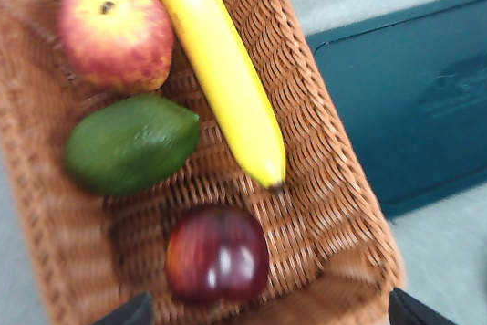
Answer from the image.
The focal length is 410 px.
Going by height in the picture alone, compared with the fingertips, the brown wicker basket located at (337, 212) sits higher.
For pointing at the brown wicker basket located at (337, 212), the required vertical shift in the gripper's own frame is down.
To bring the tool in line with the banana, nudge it left.
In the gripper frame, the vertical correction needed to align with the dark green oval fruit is 1.8 cm up.
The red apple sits 19.8 cm from the gripper's fingertips.
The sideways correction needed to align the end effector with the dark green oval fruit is 8.4 cm left.
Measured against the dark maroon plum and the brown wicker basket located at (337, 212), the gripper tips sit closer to the dark maroon plum.
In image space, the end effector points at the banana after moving up.
